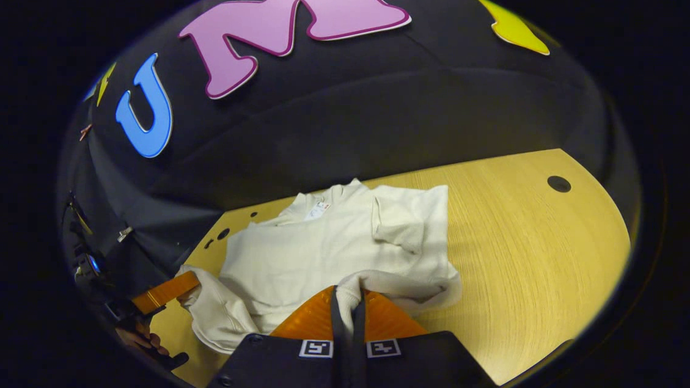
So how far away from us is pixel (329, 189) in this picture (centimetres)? 47.3 centimetres
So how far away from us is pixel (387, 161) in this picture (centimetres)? 39.2 centimetres
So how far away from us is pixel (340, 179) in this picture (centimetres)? 45.9 centimetres
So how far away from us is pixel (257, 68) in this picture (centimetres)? 22.7 centimetres
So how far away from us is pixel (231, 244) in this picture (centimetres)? 36.5 centimetres
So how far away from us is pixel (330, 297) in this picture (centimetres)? 11.5 centimetres
